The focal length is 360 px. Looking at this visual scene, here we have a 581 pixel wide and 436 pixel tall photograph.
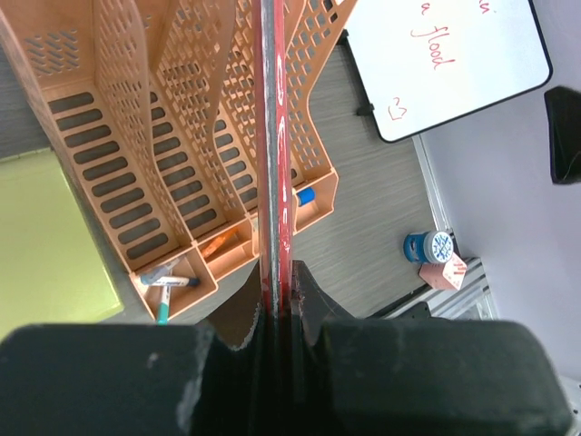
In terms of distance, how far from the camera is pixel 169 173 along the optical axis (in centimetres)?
51.6

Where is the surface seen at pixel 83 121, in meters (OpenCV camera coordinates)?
(-0.277, -0.131, 0.470)

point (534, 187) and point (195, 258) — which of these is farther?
point (534, 187)

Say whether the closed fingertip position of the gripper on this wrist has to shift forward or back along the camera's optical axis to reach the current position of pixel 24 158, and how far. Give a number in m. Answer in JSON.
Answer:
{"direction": "forward", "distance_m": 0.131}

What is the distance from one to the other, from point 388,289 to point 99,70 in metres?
0.596

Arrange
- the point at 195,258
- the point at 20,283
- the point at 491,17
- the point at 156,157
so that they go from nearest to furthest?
1. the point at 20,283
2. the point at 195,258
3. the point at 156,157
4. the point at 491,17

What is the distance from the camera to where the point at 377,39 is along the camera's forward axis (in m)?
0.657

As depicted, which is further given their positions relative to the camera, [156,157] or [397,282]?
[397,282]

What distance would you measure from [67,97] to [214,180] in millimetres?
215

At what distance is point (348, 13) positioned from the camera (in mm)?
424

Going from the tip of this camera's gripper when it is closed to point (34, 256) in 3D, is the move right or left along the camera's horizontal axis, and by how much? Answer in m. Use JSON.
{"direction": "left", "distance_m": 0.198}

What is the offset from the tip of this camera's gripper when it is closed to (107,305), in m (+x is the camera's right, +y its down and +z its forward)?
(-0.155, 0.055, 0.155)

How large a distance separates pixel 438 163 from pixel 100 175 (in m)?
0.698

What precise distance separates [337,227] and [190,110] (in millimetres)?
325

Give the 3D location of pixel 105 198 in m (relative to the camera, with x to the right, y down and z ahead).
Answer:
(-0.249, -0.029, 0.475)

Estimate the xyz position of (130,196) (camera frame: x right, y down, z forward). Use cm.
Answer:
(-22.3, -3.2, 49.1)

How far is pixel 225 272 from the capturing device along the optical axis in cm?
49.6

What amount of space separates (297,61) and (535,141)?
0.473 meters

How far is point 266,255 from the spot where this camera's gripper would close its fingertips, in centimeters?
5.4

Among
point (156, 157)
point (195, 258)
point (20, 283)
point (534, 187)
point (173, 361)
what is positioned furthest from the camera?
point (534, 187)

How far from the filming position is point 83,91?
1.540 feet

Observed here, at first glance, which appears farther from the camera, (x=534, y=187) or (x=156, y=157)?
(x=534, y=187)

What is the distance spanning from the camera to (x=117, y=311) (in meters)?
0.314

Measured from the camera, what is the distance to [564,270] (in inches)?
27.29

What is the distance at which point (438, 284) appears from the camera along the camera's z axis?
0.723 meters

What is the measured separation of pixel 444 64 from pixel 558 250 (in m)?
0.424

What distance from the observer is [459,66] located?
624 millimetres
